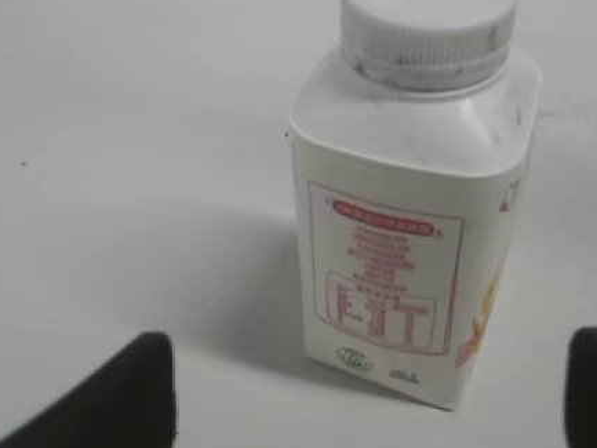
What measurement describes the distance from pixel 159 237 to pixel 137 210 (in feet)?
0.060

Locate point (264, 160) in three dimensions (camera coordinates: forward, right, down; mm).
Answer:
(290, -15, -27)

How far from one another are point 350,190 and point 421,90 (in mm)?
29

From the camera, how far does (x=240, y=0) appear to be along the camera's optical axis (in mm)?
377

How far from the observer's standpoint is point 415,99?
143 millimetres

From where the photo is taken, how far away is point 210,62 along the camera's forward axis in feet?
1.110

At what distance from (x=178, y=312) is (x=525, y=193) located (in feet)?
0.461

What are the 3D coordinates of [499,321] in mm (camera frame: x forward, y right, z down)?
(226, 68, 33)

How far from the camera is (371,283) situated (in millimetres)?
176

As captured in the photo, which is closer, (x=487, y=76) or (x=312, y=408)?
(x=487, y=76)

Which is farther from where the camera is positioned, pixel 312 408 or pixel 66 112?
pixel 66 112

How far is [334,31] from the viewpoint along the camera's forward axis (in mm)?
355

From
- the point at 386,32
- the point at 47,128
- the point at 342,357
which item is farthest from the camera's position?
the point at 47,128

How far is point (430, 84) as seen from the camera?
0.141 m

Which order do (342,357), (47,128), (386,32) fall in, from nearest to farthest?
(386,32)
(342,357)
(47,128)

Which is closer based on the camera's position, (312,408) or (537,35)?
(312,408)

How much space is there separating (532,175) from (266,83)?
134 millimetres

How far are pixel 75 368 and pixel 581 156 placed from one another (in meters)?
0.210

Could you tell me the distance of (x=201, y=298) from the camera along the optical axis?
244 millimetres

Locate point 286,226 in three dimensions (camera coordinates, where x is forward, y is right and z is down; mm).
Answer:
(264, -5, 1)

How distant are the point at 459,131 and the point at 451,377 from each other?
3.26 inches

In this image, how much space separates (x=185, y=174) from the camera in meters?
0.287

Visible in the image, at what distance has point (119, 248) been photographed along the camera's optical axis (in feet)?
0.857
